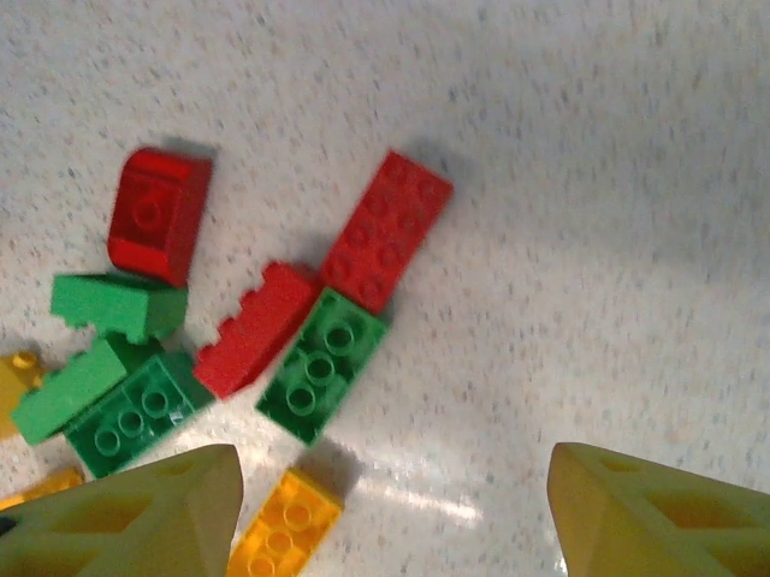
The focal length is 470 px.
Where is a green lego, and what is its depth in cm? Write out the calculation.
Location: (341, 335)
Opposite edges: (282, 426), (357, 307)
Apparent size = √((357 - 282)² + (426 - 307)²) = 141 px
Physical size ≈ 6.3 cm
Distance = focal length · physical size / apparent size = 470 · 6.3 / 141 = 21.0 cm
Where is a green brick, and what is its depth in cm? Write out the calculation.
Location: (98, 369)
Opposite edges: (18, 429), (128, 343)
Apparent size = √((128 - 18)² + (429 - 343)²) = 140 px
Physical size ≈ 6.6 cm
Distance = focal length · physical size / apparent size = 470 · 6.6 / 140 = 22.2 cm
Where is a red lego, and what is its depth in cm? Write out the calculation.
Location: (164, 185)
Opposite edges: (143, 274), (171, 153)
Apparent size = √((171 - 143)² + (274 - 153)²) = 124 px
Physical size ≈ 5.6 cm
Distance = focal length · physical size / apparent size = 470 · 5.6 / 124 = 21.2 cm
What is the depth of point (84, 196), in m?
0.238
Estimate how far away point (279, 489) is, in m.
0.210
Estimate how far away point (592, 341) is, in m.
0.206
